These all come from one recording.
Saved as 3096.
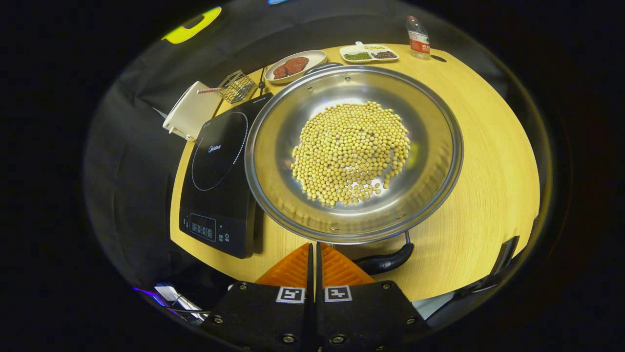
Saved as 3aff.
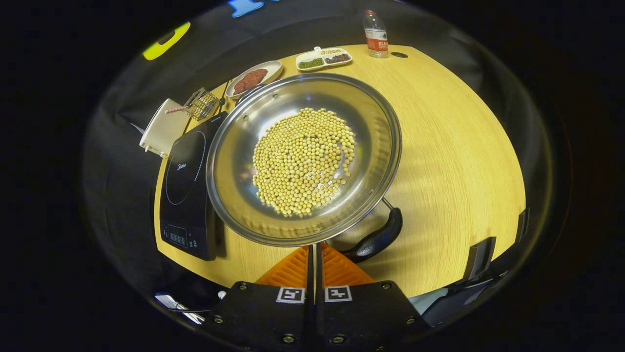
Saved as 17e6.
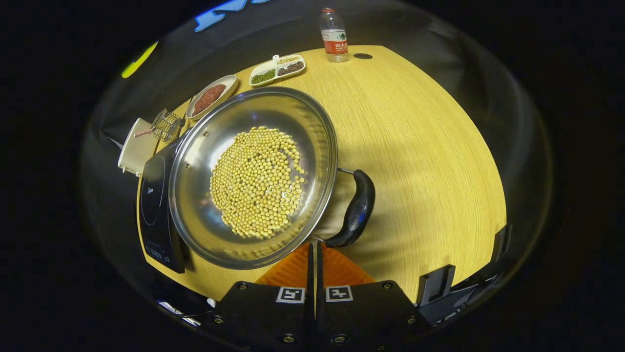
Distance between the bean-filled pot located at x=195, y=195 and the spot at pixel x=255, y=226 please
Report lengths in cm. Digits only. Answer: 13.3
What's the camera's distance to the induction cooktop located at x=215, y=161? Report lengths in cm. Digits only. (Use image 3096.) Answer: 26.3
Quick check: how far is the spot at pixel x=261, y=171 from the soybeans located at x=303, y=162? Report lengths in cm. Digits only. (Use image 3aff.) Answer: 6.7
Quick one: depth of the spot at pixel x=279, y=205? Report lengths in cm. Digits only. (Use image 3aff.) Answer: 19.8
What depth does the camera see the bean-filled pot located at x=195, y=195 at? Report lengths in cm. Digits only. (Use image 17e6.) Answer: 21.3
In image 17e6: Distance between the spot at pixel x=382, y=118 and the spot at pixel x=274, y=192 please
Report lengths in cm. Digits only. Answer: 21.6
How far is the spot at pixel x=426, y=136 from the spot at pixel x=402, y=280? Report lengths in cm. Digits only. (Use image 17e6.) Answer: 24.9
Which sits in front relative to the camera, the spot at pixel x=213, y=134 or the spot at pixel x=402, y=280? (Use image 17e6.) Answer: spot at pixel x=402, y=280
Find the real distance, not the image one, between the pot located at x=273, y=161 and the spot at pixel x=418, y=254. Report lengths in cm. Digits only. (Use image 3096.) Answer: 24.4
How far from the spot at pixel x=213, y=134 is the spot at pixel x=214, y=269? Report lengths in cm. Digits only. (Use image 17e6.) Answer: 27.7
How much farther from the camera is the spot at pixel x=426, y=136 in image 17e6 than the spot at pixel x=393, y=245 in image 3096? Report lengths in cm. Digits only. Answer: 3.9
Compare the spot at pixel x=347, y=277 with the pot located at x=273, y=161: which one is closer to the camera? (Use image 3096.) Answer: spot at pixel x=347, y=277
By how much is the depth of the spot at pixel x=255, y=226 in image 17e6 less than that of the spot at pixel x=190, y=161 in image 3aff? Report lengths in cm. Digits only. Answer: 7.2
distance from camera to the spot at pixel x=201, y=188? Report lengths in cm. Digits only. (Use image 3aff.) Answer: 22.7
